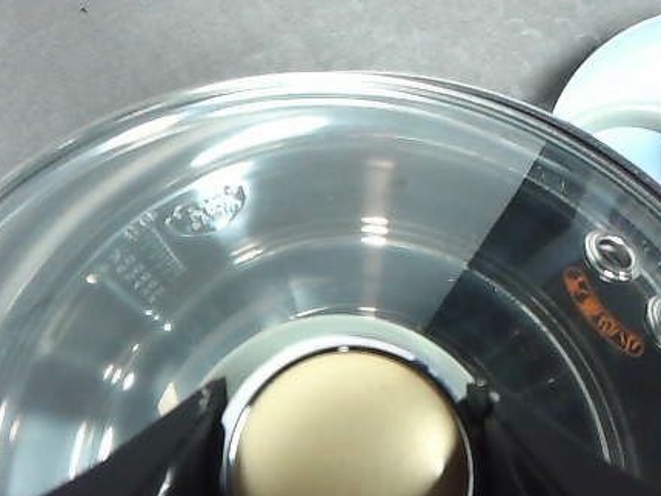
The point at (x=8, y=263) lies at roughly 0.17 m from the camera.
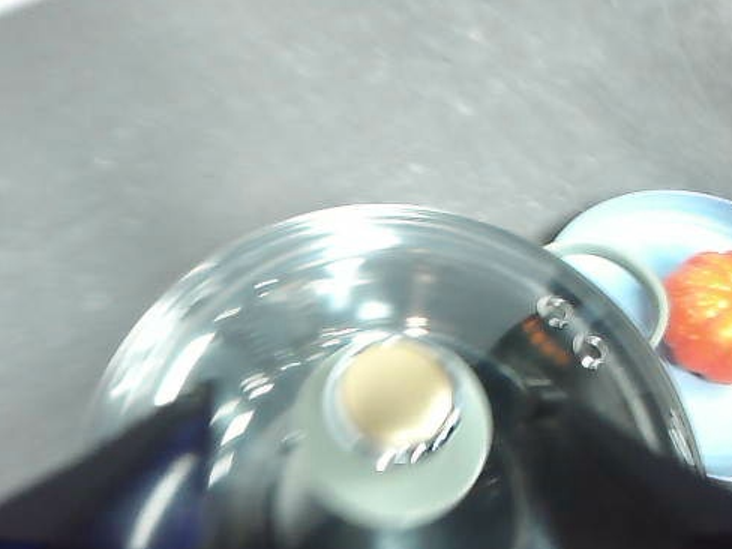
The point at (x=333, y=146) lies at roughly 0.54 m from the camera.
